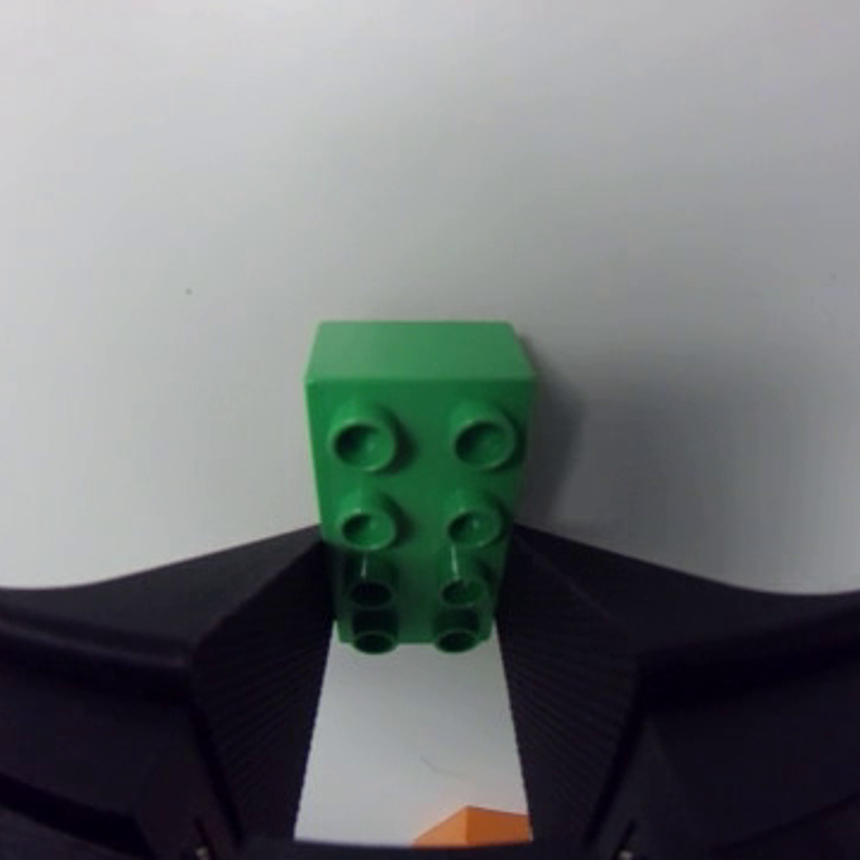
How wide does the dark green brick @ (419, 419) measure in cm? Leave out the unit.
3.2

